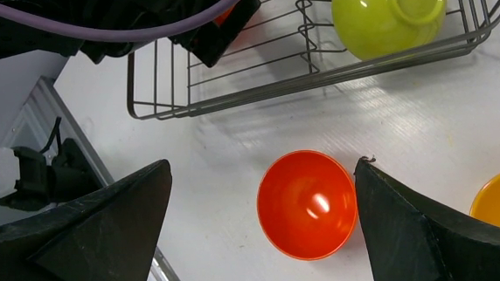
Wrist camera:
Stitching this image onto the right end of a panorama, would the lime bowl at (389, 2) sit nearer the stitch line than the far edge? Return JSON.
Answer:
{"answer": "no"}
If this photo were printed on thin paper and viewed from the printed side, on which side would the lime bowl at (389, 2) be: right or left? Return JSON.
Answer:
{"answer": "right"}
